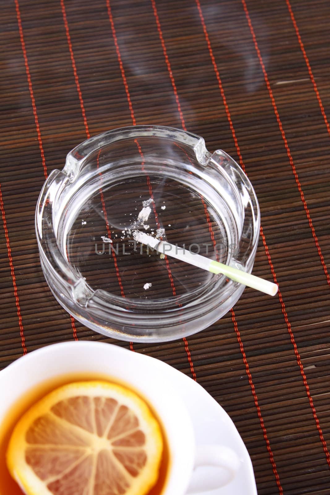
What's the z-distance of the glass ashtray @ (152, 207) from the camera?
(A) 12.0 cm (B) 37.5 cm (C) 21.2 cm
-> B
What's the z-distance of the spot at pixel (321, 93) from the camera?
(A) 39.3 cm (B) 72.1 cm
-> A
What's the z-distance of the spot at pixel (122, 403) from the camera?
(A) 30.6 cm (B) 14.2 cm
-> A
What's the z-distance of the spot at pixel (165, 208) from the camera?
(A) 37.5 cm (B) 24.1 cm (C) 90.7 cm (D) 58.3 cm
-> A
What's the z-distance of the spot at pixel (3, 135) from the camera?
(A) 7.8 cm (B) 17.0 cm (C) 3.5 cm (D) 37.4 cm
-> D
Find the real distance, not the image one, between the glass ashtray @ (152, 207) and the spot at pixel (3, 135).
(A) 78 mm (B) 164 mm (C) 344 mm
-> A
